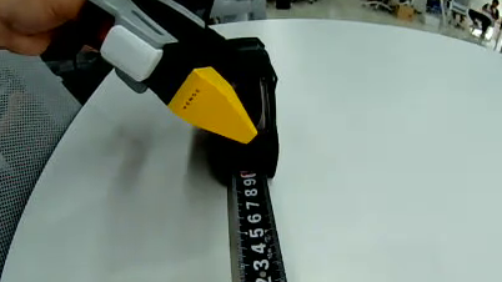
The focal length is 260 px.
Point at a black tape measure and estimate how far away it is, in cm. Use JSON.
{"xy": [255, 235], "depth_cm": 14.0}
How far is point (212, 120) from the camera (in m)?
0.142
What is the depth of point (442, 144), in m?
0.221
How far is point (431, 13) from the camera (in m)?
3.353
